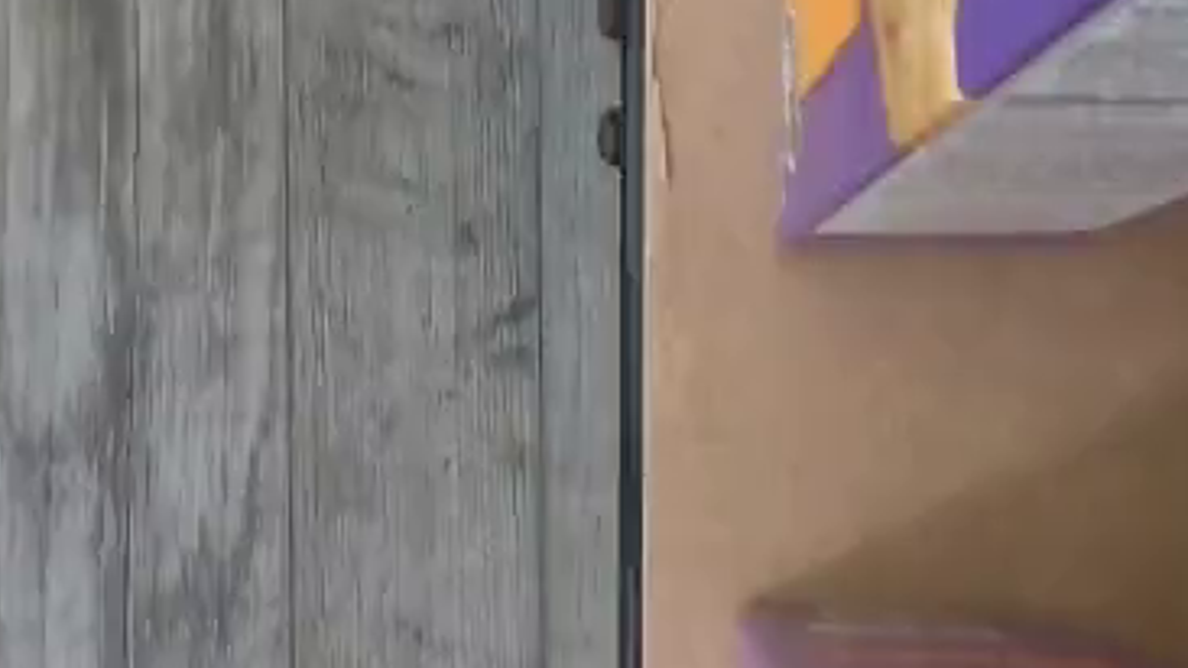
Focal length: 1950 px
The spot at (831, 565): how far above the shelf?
0.0 centimeters
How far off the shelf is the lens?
30.1 centimeters
